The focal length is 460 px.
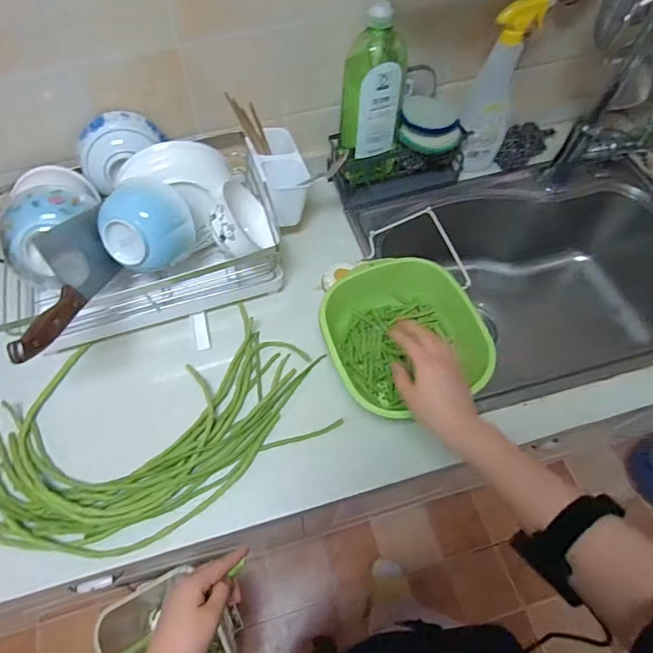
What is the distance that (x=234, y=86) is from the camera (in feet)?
2.363

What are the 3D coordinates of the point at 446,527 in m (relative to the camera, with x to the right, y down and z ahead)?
(0.323, 0.549, 1.336)

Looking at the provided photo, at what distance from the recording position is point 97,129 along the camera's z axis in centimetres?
66.1

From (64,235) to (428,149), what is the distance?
58.3 cm

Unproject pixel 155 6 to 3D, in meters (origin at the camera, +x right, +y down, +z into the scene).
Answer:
(-0.234, -0.437, 0.599)

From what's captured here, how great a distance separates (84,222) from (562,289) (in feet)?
3.211

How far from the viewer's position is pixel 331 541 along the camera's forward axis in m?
1.227

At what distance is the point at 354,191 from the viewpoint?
82.0 cm

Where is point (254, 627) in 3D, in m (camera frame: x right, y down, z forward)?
(-0.191, 0.770, 1.210)

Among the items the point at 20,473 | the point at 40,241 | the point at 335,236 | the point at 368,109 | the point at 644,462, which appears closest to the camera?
the point at 40,241

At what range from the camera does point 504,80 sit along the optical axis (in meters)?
0.757

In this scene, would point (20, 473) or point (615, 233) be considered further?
point (615, 233)

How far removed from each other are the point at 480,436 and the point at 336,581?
0.930 metres

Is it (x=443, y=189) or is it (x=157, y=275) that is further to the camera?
(x=443, y=189)

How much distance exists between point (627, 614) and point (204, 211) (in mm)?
624

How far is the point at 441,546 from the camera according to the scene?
4.415 ft

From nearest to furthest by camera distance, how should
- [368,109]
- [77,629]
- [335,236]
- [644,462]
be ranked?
[368,109] → [335,236] → [77,629] → [644,462]

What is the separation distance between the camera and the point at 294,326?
2.406ft

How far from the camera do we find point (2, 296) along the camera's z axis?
2.046ft

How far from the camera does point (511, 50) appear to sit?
0.718 metres

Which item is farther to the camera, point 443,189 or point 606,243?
point 606,243

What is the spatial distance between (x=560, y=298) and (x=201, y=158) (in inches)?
33.14

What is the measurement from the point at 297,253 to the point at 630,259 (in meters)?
0.652
